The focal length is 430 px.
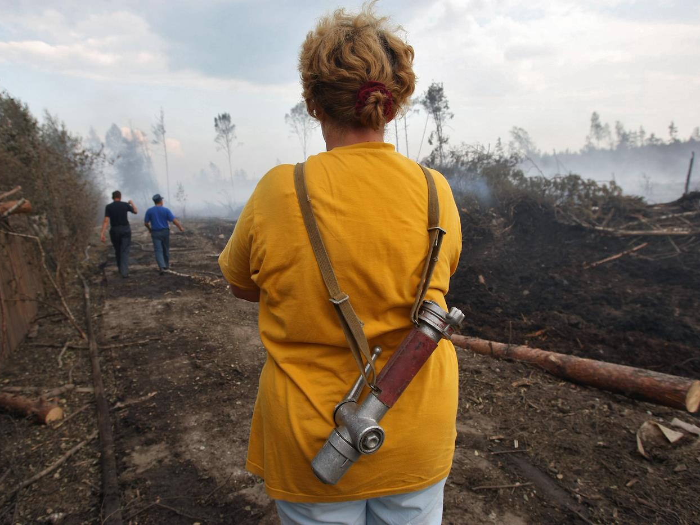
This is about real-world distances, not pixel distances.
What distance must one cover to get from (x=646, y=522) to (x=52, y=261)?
34.8 feet

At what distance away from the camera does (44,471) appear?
128 inches

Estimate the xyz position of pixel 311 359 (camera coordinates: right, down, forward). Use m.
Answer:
(-0.10, 0.26, 1.16)

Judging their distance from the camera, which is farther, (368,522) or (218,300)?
(218,300)

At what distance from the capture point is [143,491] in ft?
10.1

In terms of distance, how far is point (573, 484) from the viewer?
3.13 m

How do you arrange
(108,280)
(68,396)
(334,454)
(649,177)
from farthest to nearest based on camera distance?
(649,177), (108,280), (68,396), (334,454)

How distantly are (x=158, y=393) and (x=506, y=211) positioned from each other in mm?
9621

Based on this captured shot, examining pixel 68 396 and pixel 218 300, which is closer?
pixel 68 396

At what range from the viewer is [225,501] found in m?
2.99

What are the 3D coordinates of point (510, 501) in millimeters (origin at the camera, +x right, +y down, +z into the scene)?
(1089, 1623, 2966)

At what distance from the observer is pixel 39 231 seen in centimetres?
874

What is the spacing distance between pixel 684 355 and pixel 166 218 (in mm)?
9694

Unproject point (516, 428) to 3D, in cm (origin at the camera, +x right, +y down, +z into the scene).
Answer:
(147, 147, 385)

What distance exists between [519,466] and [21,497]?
145 inches

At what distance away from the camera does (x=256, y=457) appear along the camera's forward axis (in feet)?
4.29

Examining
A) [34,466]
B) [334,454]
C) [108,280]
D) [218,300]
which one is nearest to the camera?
[334,454]

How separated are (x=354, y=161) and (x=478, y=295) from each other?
7139 millimetres

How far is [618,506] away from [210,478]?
9.35 ft

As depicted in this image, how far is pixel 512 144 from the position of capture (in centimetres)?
1455

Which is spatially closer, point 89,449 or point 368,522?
point 368,522

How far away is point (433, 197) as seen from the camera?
1183 millimetres

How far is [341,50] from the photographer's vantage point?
1164mm
